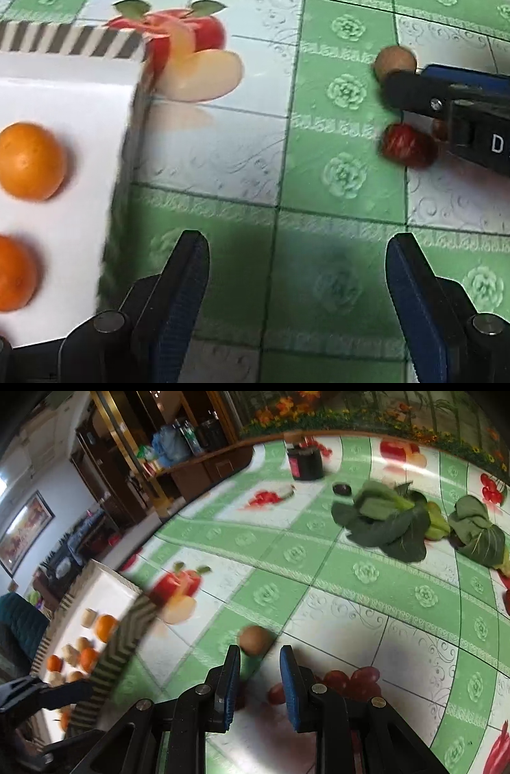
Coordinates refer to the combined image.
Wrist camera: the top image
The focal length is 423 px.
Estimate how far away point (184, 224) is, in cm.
17.0
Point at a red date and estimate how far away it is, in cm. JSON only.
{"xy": [405, 143], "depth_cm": 19.1}
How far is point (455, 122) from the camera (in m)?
0.135
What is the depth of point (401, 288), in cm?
10.0
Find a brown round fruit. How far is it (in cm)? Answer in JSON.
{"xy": [395, 59], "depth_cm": 21.0}
